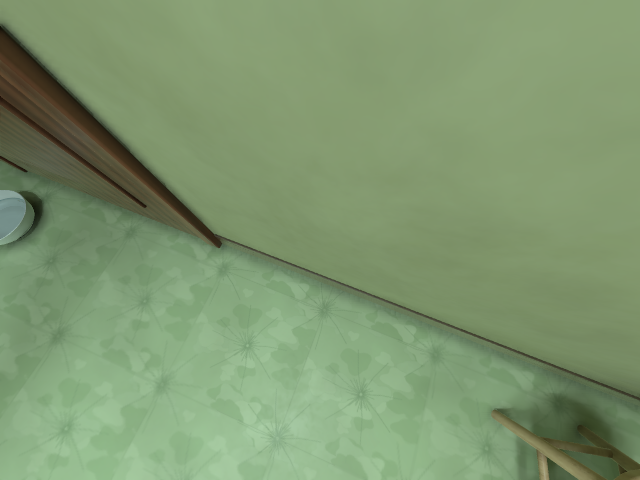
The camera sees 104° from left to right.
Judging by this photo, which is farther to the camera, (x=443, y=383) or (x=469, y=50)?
(x=443, y=383)

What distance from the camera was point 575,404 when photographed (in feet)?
2.63

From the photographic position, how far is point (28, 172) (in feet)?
3.43

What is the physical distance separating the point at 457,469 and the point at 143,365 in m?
1.02

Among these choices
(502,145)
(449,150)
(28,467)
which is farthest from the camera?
(28,467)

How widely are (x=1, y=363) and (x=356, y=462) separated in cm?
116.2

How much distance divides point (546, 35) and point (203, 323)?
97.7 centimetres

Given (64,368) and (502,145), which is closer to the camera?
(502,145)

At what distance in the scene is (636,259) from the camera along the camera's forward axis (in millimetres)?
242

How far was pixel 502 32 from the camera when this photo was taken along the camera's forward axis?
132 mm

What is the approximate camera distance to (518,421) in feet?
2.57

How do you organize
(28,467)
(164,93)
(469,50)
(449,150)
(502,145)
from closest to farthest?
(469,50) < (502,145) < (449,150) < (164,93) < (28,467)

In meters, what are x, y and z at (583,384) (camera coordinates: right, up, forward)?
(0.865, -0.474, 0.822)

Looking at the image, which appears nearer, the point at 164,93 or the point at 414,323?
the point at 164,93

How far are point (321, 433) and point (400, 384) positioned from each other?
28.7 cm

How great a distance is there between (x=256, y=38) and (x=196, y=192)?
43.2 centimetres

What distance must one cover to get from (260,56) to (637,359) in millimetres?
794

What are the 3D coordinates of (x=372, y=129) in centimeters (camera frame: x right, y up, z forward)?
(4.6, 9.7, 22.0)

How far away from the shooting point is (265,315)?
0.87 meters

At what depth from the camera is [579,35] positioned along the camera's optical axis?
0.12 meters

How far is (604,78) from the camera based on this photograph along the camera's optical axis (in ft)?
0.44

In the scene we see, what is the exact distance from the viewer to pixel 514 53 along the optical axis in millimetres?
138

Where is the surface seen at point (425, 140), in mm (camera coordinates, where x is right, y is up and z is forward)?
(88, 83, 210)
